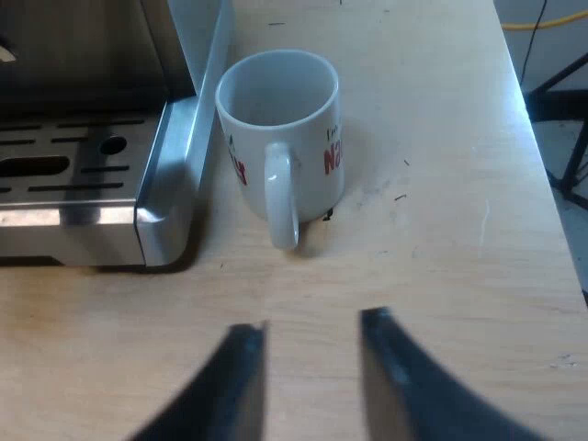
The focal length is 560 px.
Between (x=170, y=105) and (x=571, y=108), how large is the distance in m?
1.313

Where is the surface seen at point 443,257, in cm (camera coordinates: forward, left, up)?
(38.8, -9.7, -1.9)

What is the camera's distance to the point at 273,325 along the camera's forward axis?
0.368 metres

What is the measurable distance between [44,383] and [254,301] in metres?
0.141

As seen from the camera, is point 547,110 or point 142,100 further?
point 547,110

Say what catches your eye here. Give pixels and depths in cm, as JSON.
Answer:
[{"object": "white mug", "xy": [280, 138], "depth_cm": 35.0}]

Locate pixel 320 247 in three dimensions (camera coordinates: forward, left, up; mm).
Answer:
(404, -13, -12)

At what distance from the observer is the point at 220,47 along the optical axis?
0.510 m

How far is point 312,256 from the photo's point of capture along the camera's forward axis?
0.399 meters

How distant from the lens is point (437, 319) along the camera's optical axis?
1.180 feet

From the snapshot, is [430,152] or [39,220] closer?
[39,220]

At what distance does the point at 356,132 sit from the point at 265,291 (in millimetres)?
169

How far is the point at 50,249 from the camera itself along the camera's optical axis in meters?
0.385

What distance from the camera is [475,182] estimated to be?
42.8 centimetres

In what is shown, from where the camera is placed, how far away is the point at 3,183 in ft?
1.286

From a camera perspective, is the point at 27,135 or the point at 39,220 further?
the point at 27,135

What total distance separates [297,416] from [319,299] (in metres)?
0.079

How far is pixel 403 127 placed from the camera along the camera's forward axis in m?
0.472
